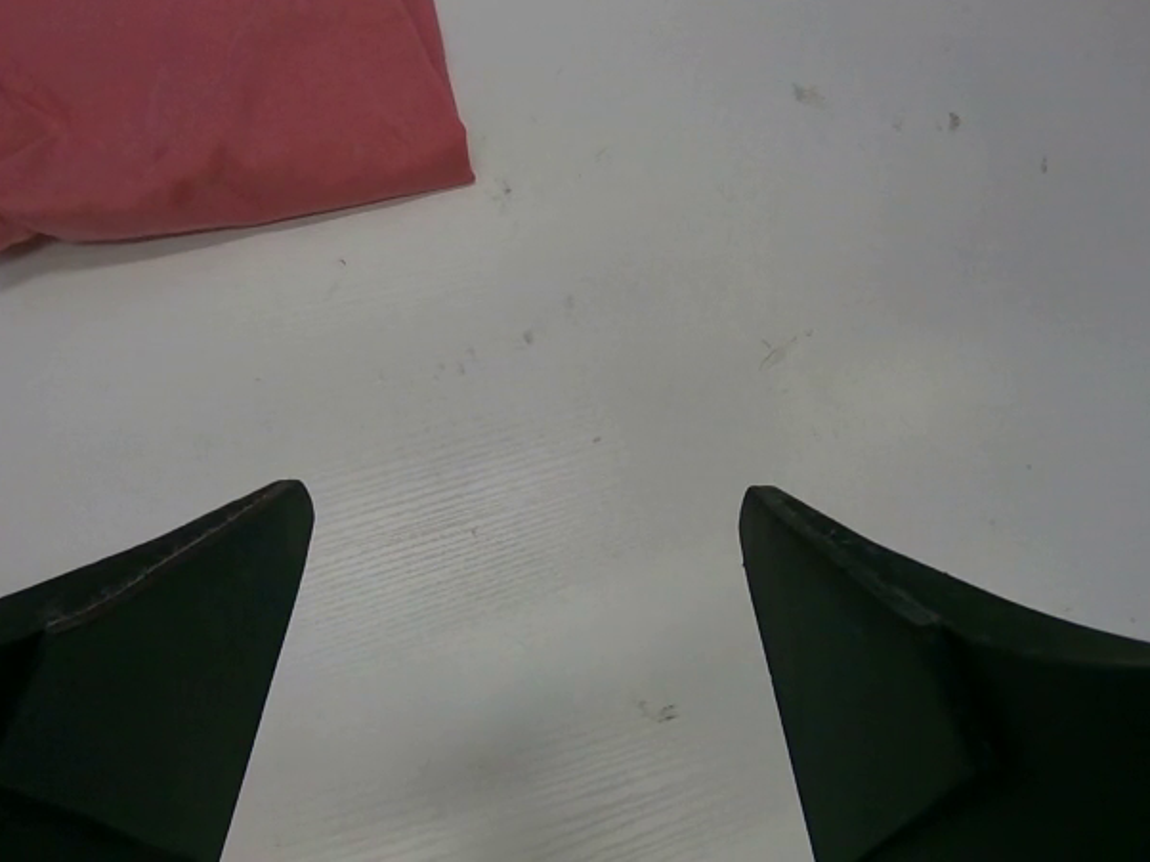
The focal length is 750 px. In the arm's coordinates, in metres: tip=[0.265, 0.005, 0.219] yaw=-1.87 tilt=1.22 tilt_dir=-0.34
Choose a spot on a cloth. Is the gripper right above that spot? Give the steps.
Cloth: at (146, 88)
Going straight down, the gripper lands at: (490, 596)
Offset right in the picture ≈ -0.177 m
Offset up in the picture ≈ 0.234 m
Picture right, in the arm's axes = (cos(yaw), sin(yaw)) = (cos(-1.87), sin(-1.87)) = (-0.295, -0.956)
Picture up, in the arm's axes = (-sin(yaw), cos(yaw)) = (0.956, -0.295)
Move = offset right × picture right + offset up × picture up = -0.177 × (-0.295, -0.956) + 0.234 × (0.956, -0.295) = (0.276, 0.100) m
Goal = tip + move = (0.265, 0.005) + (0.276, 0.100) = (0.541, 0.105) m
Length of the move = √(0.276² + 0.100²) = 0.294 m
Lined up (within 0.02 m)? 0.294 ≥ 0.02, so no
